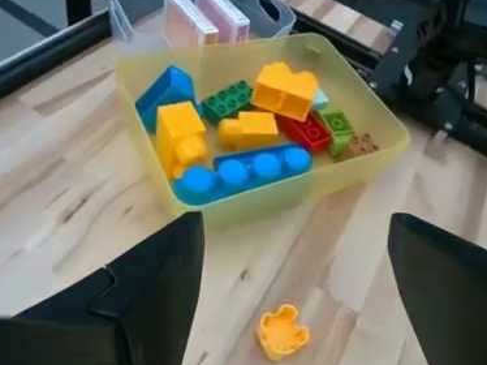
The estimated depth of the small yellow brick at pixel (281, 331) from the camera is 33.1 centimetres.
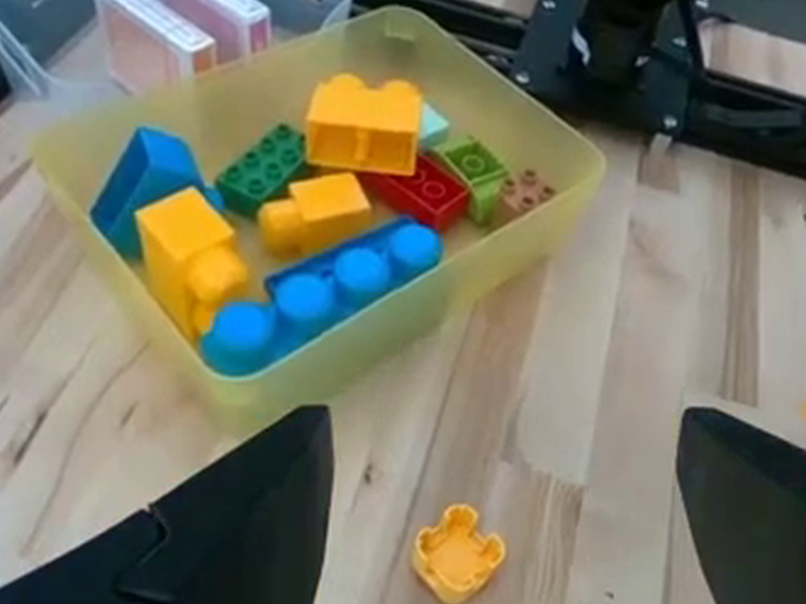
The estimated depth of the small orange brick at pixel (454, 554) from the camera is 35.0 centimetres.
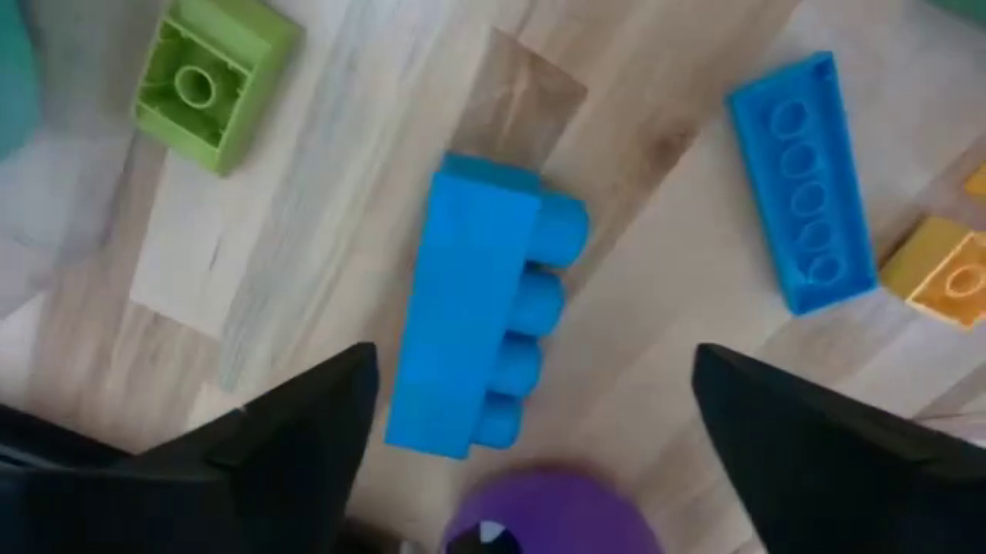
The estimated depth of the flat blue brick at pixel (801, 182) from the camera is 17.9 centimetres.
